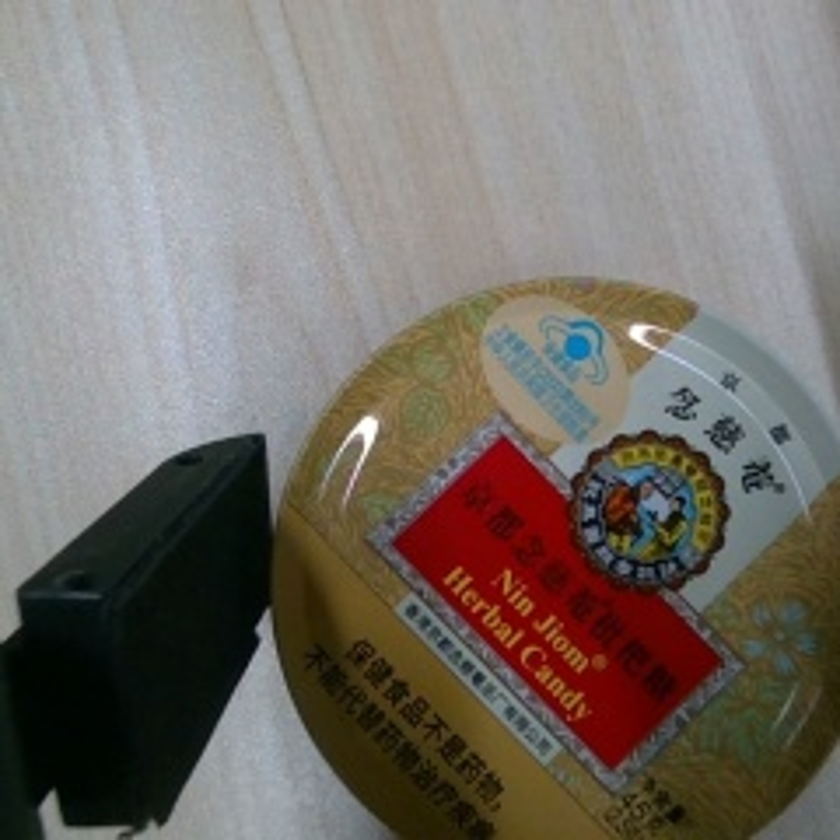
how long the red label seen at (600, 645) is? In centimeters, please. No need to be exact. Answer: Around 4 centimeters long.
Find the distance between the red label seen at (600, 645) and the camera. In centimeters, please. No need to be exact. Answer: It's about 9 centimeters away.
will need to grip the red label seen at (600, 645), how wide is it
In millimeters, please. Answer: Around 14 millimeters across.
